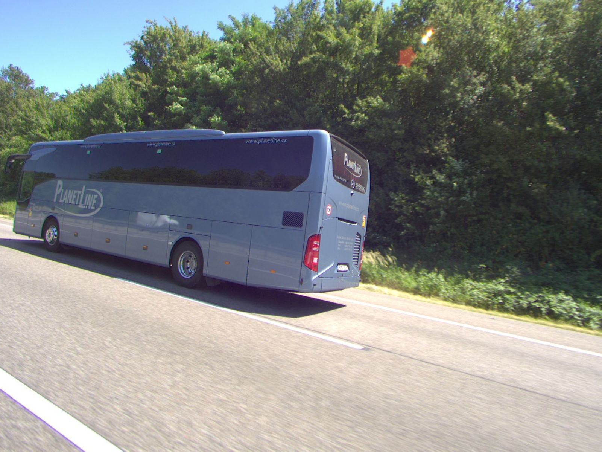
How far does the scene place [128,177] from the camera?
31.7 ft

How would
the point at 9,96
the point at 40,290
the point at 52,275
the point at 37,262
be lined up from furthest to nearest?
the point at 9,96 → the point at 37,262 → the point at 52,275 → the point at 40,290

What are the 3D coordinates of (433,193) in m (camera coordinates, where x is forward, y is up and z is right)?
(15.90, 1.34, 5.66)

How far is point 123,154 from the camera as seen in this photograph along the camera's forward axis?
33.3ft

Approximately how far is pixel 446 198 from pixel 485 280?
145 inches

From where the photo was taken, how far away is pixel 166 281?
9111 mm

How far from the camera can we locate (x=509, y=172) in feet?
49.8

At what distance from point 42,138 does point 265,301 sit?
114ft

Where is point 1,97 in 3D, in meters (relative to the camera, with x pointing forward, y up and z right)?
(42.57, 14.10, -34.17)

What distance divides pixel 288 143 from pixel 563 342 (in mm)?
7019

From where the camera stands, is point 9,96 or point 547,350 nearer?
point 547,350

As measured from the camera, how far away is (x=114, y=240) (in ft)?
32.3

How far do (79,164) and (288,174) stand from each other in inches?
249

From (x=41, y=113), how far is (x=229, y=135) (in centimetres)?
3679

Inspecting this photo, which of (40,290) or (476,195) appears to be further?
(476,195)

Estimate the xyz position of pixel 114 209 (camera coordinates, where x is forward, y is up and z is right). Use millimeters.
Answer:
(9871, 429, -4962)

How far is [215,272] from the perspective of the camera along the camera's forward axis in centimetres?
804

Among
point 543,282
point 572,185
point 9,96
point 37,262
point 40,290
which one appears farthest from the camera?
point 9,96

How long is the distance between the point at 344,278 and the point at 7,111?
5171 centimetres

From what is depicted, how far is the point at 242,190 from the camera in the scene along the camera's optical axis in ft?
25.4

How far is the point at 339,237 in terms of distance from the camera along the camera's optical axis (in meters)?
6.48

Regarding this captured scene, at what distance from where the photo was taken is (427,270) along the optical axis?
15.4 metres

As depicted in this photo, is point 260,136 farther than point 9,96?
No
